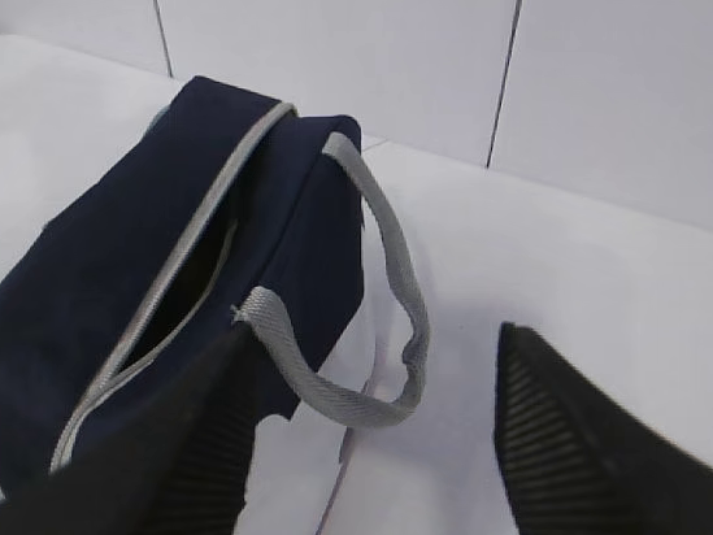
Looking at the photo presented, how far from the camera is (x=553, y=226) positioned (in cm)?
58.7

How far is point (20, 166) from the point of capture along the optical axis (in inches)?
25.19

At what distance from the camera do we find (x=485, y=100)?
607 millimetres

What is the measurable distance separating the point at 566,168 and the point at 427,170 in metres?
0.14

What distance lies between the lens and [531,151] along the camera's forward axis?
61.9 centimetres

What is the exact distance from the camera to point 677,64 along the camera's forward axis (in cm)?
50.1

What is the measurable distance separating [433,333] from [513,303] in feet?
0.25

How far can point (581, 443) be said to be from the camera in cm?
8.0

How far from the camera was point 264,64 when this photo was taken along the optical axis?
711 mm

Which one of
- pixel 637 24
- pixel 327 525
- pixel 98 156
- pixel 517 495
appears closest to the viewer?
pixel 517 495

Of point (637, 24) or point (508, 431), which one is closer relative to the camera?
point (508, 431)

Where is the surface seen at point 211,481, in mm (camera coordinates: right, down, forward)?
(-21, 31, 95)

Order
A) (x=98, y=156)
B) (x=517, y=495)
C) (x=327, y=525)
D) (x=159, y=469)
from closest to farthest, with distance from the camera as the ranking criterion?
(x=159, y=469), (x=517, y=495), (x=327, y=525), (x=98, y=156)

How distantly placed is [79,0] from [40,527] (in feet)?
2.83

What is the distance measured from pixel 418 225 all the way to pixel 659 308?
0.702 feet

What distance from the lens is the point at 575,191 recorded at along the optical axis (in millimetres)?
624

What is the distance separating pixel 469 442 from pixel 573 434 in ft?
1.19

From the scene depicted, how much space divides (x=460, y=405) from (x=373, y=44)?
369 mm

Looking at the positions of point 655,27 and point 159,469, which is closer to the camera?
point 159,469

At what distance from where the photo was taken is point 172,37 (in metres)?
0.75

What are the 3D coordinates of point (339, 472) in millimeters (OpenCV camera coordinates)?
(-10, 130, 414)

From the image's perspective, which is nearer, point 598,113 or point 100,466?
point 100,466

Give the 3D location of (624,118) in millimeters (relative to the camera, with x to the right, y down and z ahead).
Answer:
(237, -132, 553)
